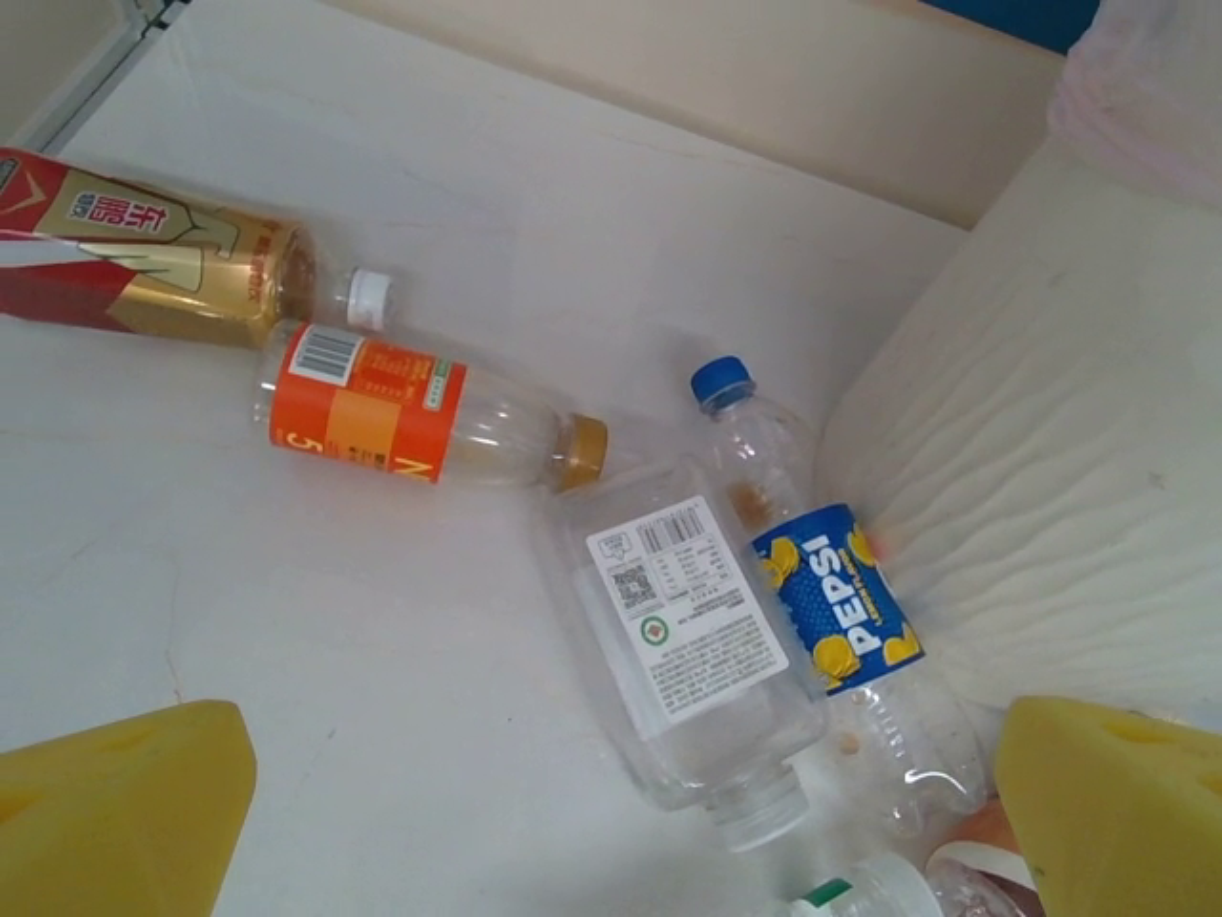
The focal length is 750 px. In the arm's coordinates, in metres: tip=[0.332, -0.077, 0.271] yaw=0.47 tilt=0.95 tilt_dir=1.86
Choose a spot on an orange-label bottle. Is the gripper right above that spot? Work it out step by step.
Orange-label bottle: at (358, 400)
Going straight down, the gripper lands at: (482, 817)
Error right in the image ≈ -0.068 m
Error up in the image ≈ 0.159 m
Image right, in the arm's axes = (cos(yaw), sin(yaw)) = (cos(0.47), sin(0.47)) = (0.892, 0.453)
Image up, in the arm's axes = (-sin(yaw), cos(yaw)) = (-0.453, 0.892)
Move = error right * image right + error up * image up = -0.068 * (0.892, 0.453) + 0.159 * (-0.453, 0.892) = (-0.133, 0.111) m
Goal = tip + move = (0.332, -0.077) + (-0.133, 0.111) = (0.199, 0.034) m
Length of the move = sqrt((-0.133)^2 + 0.111^2) = 0.173 m
Lined up (within 0.02 m)? 0.173 >= 0.02, so no
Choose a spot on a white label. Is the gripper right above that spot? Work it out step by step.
White label: at (701, 639)
Going straight down, the gripper lands at: (482, 817)
Error right in the image ≈ 0.083 m
Error up in the image ≈ 0.068 m
Image right, in the arm's axes = (cos(yaw), sin(yaw)) = (cos(0.47), sin(0.47)) = (0.892, 0.453)
Image up, in the arm's axes = (-sin(yaw), cos(yaw)) = (-0.453, 0.892)
Move = error right * image right + error up * image up = 0.083 * (0.892, 0.453) + 0.068 * (-0.453, 0.892) = (0.043, 0.098) m
Goal = tip + move = (0.332, -0.077) + (0.043, 0.098) = (0.375, 0.021) m
Length of the move = sqrt(0.043^2 + 0.098^2) = 0.107 m
Lined up (within 0.02 m)? 0.107 >= 0.02, so no
